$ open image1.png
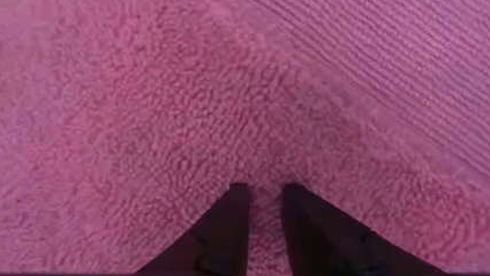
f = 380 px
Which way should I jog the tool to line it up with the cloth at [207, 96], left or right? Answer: Left.
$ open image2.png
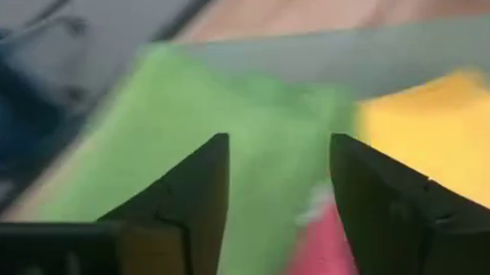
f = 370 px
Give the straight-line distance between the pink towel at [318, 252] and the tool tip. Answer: 4.7 inches.
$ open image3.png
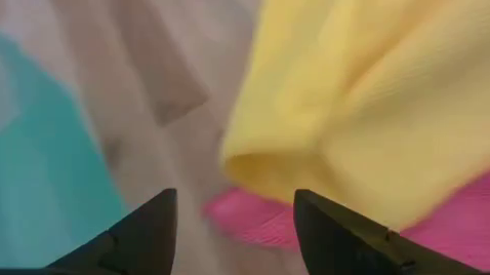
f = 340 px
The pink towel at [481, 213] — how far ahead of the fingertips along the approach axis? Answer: 1.2 inches.
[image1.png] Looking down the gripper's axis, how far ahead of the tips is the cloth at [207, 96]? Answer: 0.4 inches.
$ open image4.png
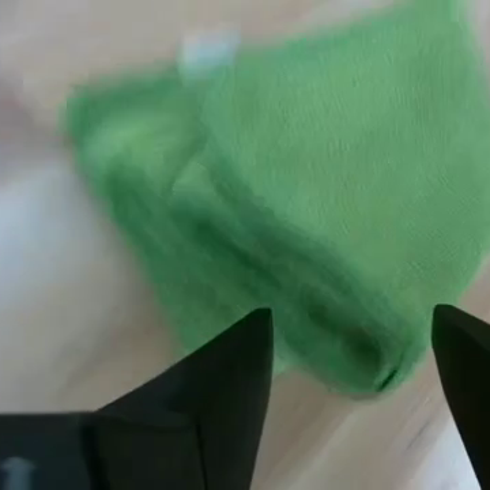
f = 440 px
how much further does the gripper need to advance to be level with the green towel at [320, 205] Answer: 2.2 inches.
